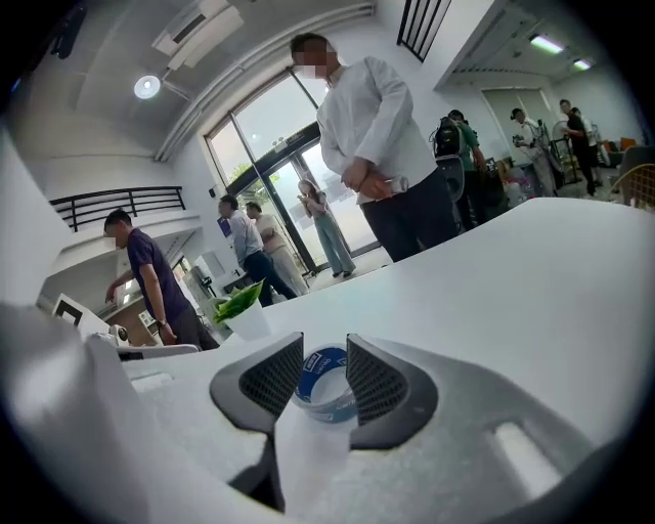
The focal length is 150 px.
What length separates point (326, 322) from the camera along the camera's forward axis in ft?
1.113

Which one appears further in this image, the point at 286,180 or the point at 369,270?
the point at 286,180

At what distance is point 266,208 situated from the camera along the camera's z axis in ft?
10.480

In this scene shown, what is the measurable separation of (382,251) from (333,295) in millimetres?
2363

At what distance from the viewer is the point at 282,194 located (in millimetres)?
3013

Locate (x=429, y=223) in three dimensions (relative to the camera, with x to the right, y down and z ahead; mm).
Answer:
(421, -145, 547)

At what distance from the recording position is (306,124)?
8.043 feet

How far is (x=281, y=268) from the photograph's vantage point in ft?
6.643

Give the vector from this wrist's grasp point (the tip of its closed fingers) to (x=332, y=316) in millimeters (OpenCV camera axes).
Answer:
(24, 82, 246)

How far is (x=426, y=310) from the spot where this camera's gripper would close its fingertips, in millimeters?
220

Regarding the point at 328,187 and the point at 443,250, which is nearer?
the point at 443,250

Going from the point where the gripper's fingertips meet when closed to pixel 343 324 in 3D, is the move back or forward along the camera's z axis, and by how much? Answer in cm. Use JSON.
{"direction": "forward", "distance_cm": 20.0}

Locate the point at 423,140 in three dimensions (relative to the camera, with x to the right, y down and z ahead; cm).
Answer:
(38.5, -46.5, 45.7)

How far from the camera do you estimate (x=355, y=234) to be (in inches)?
115.82

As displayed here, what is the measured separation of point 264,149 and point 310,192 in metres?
1.803

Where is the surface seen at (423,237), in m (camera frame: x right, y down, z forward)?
(0.429, -0.094, 0.605)

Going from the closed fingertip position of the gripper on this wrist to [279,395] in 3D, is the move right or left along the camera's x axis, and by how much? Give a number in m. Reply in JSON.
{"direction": "left", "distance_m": 0.019}

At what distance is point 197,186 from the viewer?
3.018m

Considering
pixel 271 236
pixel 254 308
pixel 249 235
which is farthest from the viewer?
pixel 271 236

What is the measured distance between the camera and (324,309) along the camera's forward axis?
0.397m

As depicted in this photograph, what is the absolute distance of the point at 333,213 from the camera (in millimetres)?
2908

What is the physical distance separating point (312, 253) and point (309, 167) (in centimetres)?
173.1

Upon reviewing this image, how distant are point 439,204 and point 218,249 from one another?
432.0 cm

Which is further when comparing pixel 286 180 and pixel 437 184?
pixel 286 180

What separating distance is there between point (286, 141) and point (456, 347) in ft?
11.685

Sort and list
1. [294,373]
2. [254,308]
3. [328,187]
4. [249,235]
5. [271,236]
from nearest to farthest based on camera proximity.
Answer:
1. [294,373]
2. [254,308]
3. [249,235]
4. [271,236]
5. [328,187]

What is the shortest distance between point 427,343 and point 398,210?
0.559 meters
